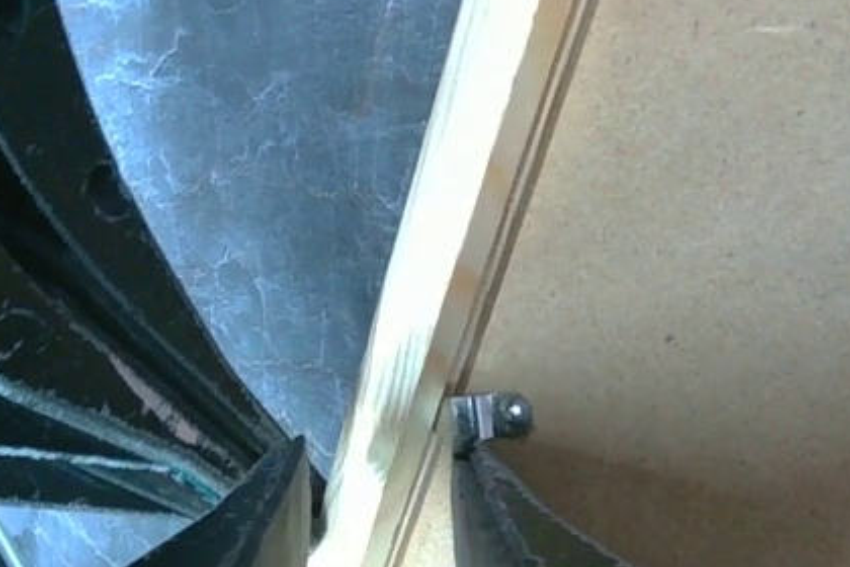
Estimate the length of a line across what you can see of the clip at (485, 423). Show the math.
Actual span ≈ 1.3 cm
Edge pixels: (456, 426), (530, 420)
Apparent span = √((530 - 456)² + (426 - 420)²) = 74 px
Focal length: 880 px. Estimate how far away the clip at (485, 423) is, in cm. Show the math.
Depth = focal length · actual span / apparent span = 880 · 1.3 / 74 = 15.5 cm
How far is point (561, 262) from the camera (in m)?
0.134
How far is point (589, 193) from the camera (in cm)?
12.9
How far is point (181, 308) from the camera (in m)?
0.153
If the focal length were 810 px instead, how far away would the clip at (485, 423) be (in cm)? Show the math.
Depth = focal length · actual span / apparent span = 810 · 1.3 / 74 = 14.2 cm
